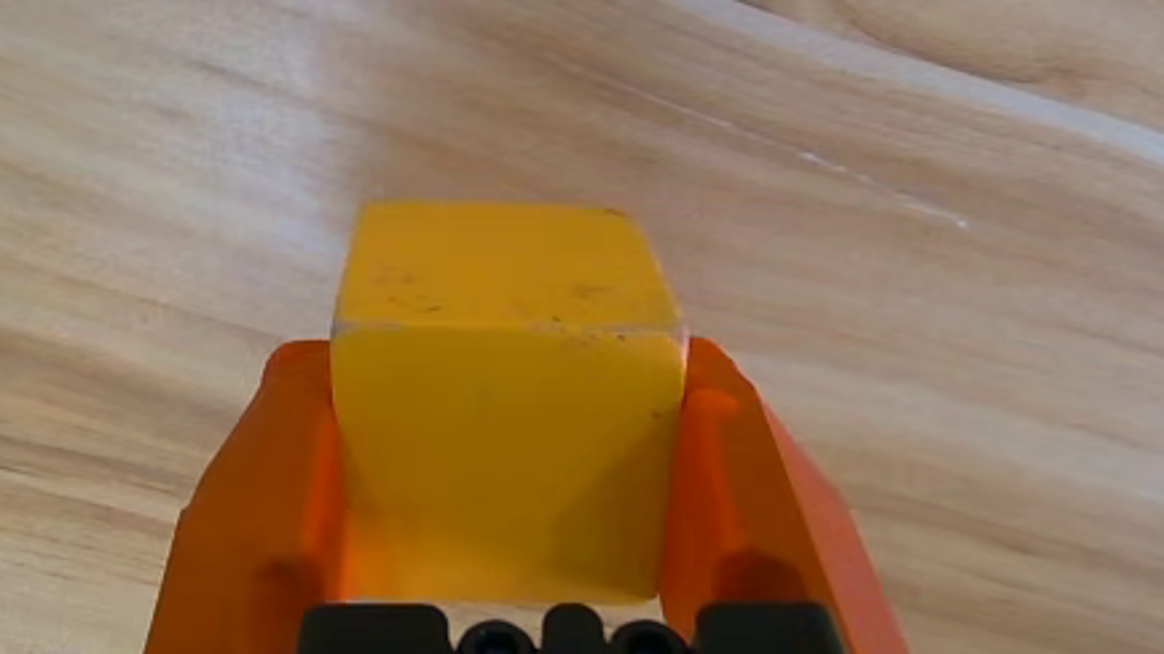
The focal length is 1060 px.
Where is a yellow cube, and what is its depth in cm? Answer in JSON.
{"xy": [510, 336], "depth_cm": 11.9}
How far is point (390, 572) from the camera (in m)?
0.135
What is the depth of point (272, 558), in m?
0.101
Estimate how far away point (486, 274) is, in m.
0.129
